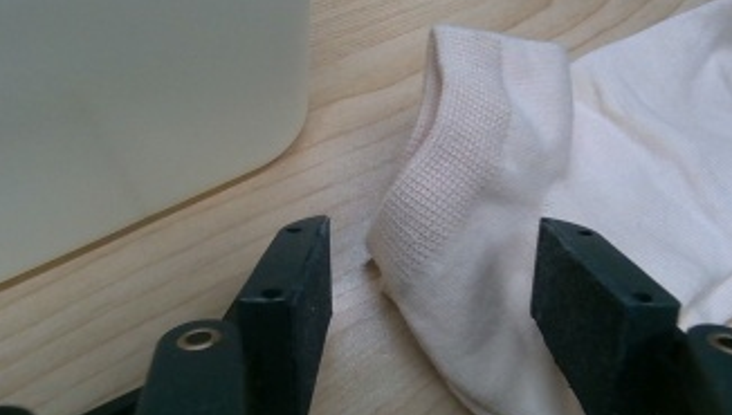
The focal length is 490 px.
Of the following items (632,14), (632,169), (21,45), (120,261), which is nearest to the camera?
(21,45)

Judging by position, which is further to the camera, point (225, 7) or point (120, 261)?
point (120, 261)

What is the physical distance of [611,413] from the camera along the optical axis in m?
0.070

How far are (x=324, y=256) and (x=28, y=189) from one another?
59 millimetres

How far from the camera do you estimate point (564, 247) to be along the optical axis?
84 millimetres

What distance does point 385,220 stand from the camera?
111 millimetres

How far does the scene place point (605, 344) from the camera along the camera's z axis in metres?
0.071

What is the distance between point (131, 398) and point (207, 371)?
0.60 inches

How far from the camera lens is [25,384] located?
0.345 feet

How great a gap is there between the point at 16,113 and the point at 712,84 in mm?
201

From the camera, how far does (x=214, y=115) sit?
0.112 meters

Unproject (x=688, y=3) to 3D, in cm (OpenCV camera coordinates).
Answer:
(13.7, -8.7, 20.3)

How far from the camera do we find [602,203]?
0.141 metres

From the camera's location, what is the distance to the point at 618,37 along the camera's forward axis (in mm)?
187

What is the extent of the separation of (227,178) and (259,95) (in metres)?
0.027

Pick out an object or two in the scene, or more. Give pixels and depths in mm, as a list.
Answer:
- sock (632, 149): 151 mm

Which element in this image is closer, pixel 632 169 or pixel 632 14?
pixel 632 169

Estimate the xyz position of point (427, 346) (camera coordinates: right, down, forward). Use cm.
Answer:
(1.4, 3.2, 11.0)
